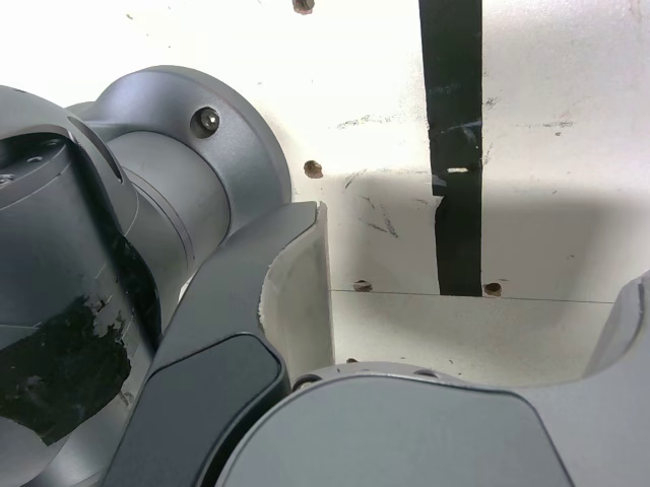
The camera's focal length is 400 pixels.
<question>Estimate the distance that separates point (x=38, y=211) and the recessed screw located at (x=205, y=122). No need to be exact.</question>
<answer>approximately 9 centimeters</answer>
<question>Report the depth value at the recessed screw located at (x=205, y=122). No need to be exact.</question>
<answer>approximately 17 centimeters</answer>
<question>What is the depth value of point (x=426, y=19)? No need to be exact.</question>
<answer>approximately 14 centimeters</answer>
<question>So how far away from us is point (x=164, y=411) in this picture? No need to be exact.</question>
<answer>approximately 6 centimeters</answer>
<question>Who's closer to the camera, point (x=491, y=142) or point (x=33, y=190)?</question>
<answer>point (x=33, y=190)</answer>
<question>Distance from camera: which is greater, point (x=38, y=211) or point (x=341, y=196)?</question>
<answer>point (x=341, y=196)</answer>
<question>Give me the range from the camera to point (x=352, y=241). No need to be exact.</question>
<answer>approximately 20 centimeters</answer>
